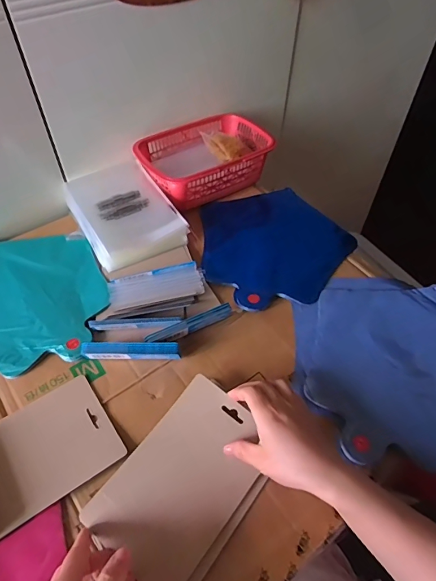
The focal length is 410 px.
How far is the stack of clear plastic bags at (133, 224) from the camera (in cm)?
63.0
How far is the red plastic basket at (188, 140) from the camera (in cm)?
69.2
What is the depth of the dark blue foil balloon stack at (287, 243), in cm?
61.8
